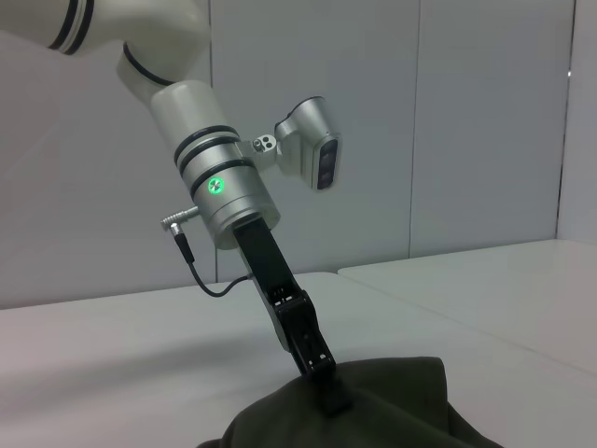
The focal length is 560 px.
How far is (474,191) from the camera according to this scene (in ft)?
3.780

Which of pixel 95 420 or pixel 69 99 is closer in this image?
pixel 95 420

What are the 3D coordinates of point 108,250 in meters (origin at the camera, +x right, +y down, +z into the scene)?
(-0.288, 0.037, 0.839)

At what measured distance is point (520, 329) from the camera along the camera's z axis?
2.280 feet

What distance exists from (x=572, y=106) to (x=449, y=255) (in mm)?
431

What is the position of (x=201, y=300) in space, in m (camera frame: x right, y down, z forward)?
(-0.149, 0.108, 0.821)

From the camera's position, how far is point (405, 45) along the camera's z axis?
1.021 meters

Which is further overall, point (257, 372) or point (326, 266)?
point (326, 266)

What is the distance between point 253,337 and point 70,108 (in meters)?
0.411

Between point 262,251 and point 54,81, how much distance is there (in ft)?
1.691

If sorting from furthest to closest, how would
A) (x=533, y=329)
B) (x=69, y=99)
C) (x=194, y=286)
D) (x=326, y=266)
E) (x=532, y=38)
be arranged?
(x=532, y=38) > (x=326, y=266) > (x=194, y=286) > (x=69, y=99) > (x=533, y=329)

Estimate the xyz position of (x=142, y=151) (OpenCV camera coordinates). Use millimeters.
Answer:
(-239, -109, 841)

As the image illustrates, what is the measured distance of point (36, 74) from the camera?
2.499ft

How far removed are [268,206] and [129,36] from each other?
17.8cm

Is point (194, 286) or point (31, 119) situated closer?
point (31, 119)

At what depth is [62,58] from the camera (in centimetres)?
77.2

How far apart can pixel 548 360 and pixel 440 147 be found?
57.8cm

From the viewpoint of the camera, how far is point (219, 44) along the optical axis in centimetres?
86.9

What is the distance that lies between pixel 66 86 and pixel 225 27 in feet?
0.817

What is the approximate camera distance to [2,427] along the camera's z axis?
0.462 m

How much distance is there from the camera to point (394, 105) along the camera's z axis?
1.031 meters

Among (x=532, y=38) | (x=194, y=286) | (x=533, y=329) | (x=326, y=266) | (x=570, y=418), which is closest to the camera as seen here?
(x=570, y=418)

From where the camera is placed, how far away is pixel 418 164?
3.539 feet
